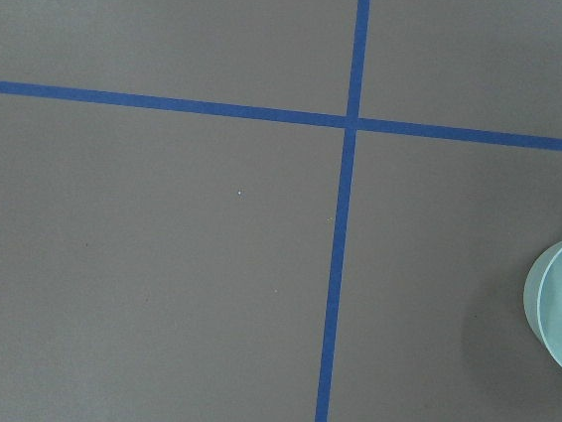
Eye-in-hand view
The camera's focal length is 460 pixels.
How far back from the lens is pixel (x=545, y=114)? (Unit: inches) 14.8
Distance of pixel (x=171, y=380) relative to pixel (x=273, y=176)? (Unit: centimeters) 18.9
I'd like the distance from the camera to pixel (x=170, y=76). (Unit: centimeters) 38.6
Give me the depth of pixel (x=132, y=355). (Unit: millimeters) 383
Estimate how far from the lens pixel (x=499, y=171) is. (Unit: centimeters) 37.6
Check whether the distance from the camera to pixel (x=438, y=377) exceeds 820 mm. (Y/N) N.
